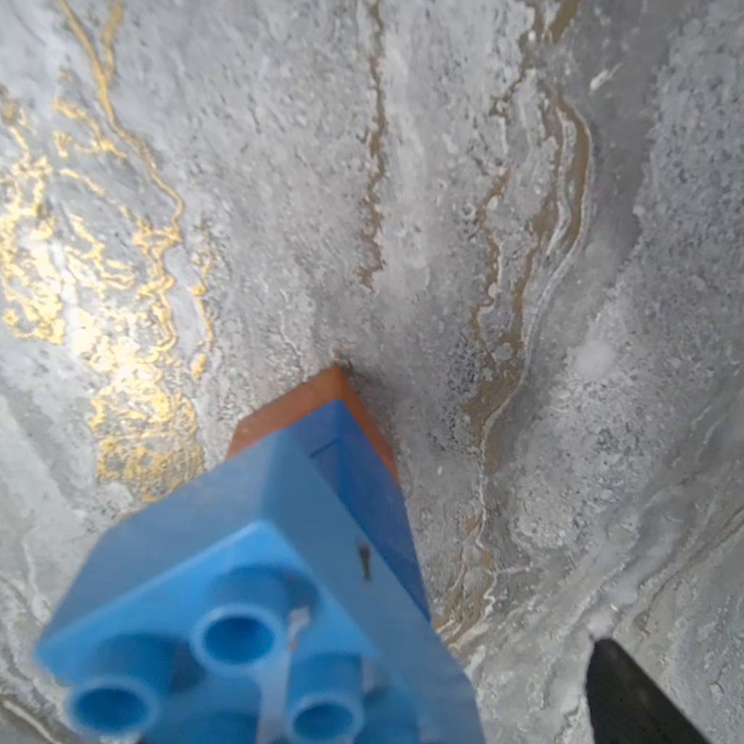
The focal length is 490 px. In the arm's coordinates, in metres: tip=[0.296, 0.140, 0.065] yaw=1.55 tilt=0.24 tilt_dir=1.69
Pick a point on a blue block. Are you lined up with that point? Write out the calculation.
Blue block: at (240, 640)
Going straight down, the gripper lands at: (428, 672)
Offset right in the picture ≈ -0.027 m
Offset up in the picture ≈ 0.039 m
Picture right, in the arm's axes = (cos(yaw), sin(yaw)) = (cos(1.55), sin(1.55)) = (0.021, 1.000)
Picture up, in the arm's axes = (-sin(yaw), cos(yaw)) = (-1.000, 0.021)
Move = offset right × picture right + offset up × picture up = -0.027 × (0.021, 1.000) + 0.039 × (-1.000, 0.021) = (-0.040, -0.026) m
New position = tip + move = (0.296, 0.140) + (-0.040, -0.026) = (0.256, 0.114) m
Length of the move = √((-0.040)² + (-0.026)²) = 0.048 m
Lined up (within 0.02 m)? 0.048 ≥ 0.02, so no
